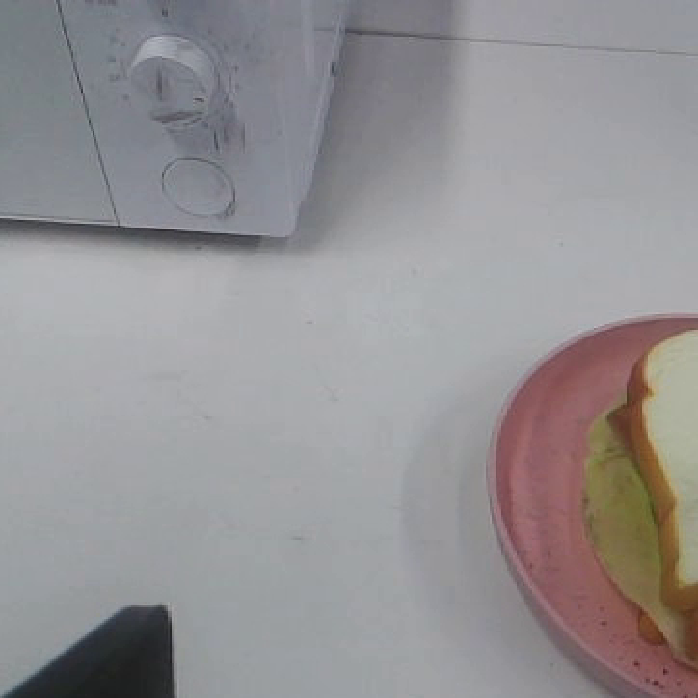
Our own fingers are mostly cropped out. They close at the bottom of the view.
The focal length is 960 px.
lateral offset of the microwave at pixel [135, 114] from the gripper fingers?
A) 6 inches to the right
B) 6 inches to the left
B) 6 inches to the left

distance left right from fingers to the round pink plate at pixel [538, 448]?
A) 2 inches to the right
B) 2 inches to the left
A) 2 inches to the right

